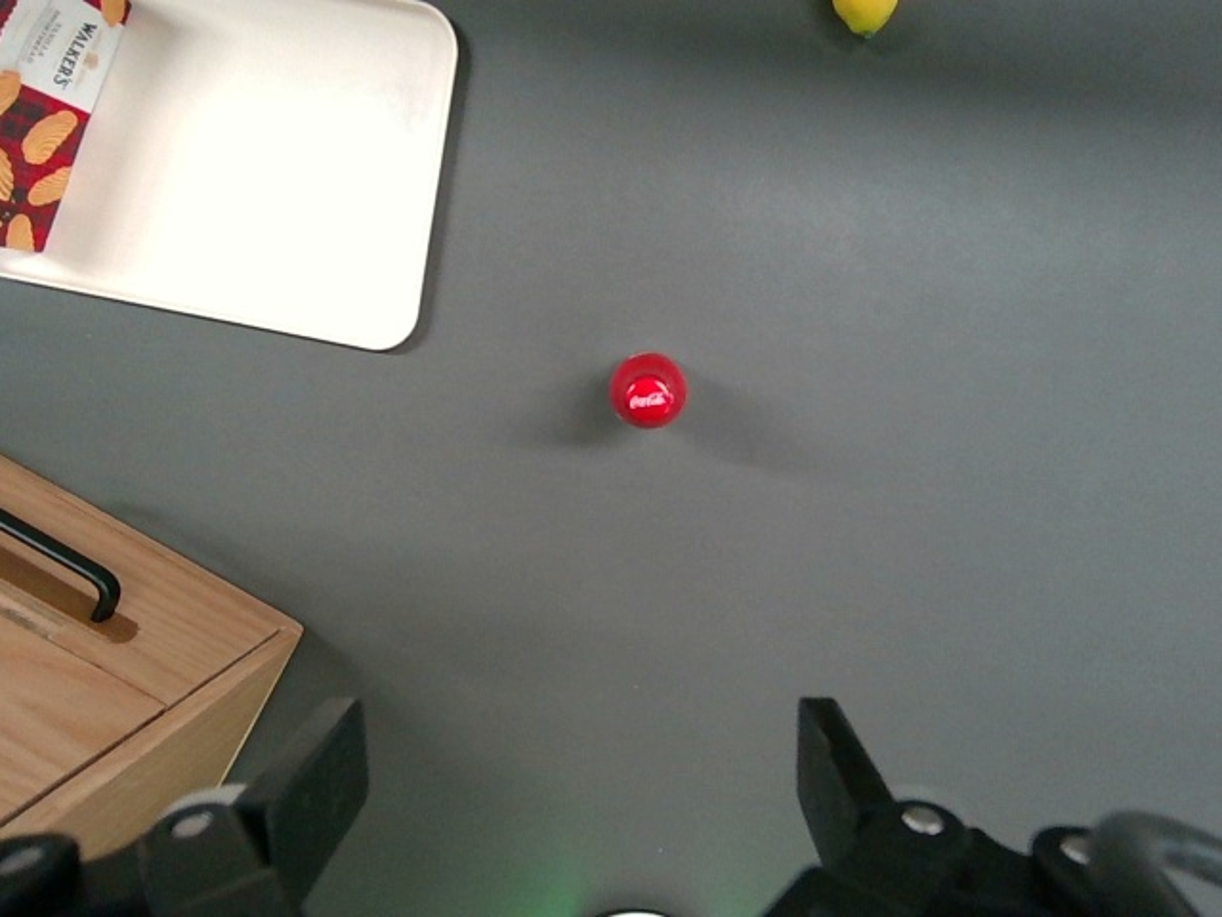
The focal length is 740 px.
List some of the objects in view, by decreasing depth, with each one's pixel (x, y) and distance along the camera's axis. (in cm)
1. white tray: [273, 165]; 57.8 cm
2. wooden drawer box: [104, 725]; 44.3 cm
3. red Coca-Cola bottle: [648, 390]; 43.2 cm

